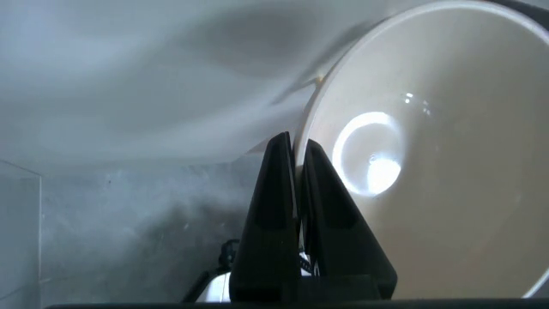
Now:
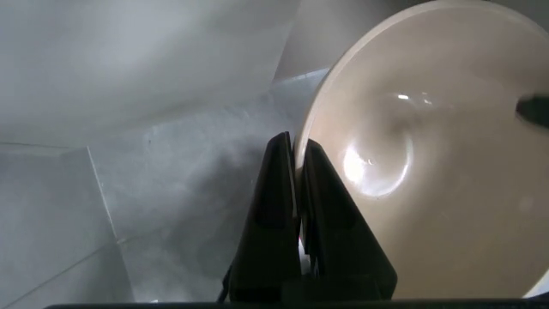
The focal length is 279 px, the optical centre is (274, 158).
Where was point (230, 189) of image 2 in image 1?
[177, 240]
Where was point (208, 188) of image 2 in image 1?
[155, 236]
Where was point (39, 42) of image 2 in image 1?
[138, 112]
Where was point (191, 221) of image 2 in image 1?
[130, 268]
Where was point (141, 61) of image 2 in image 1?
[177, 130]
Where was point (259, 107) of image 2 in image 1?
[218, 171]
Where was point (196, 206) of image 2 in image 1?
[139, 252]
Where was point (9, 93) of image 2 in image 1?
[70, 131]
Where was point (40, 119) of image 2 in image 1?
[56, 150]
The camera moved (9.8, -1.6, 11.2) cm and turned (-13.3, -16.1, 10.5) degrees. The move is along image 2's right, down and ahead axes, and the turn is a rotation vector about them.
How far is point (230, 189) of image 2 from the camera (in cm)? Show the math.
In image 1: (177, 240)
Lens distortion: small
Corrected for the turn = (177, 240) rotated by (13.3, 16.1, -10.5) degrees = (270, 179)
Shift in x = 270 - 230 = 40 px
Pixels from centre = 270 - 274 = -4 px
Depth = (focal length * move right - pixels from centre * move ahead) / shift = (279 * 9.8 - (-4) * 11.2) / 40 = (2734.2 - (-44.8)) / 40 = 2779 / 40 = 69.5 cm
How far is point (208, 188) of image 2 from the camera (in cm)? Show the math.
In image 1: (155, 236)
Lens distortion: small
Corrected for the turn = (155, 236) rotated by (13.3, 16.1, -10.5) degrees = (251, 178)
Shift in x = 251 - 208 = 43 px
Pixels from centre = 251 - 274 = -23 px
Depth = (focal length * move right - pixels from centre * move ahead) / shift = (279 * 9.8 - (-23) * 11.2) / 43 = (2734.2 - (-257.6)) / 43 = 2991.8 / 43 = 69.6 cm
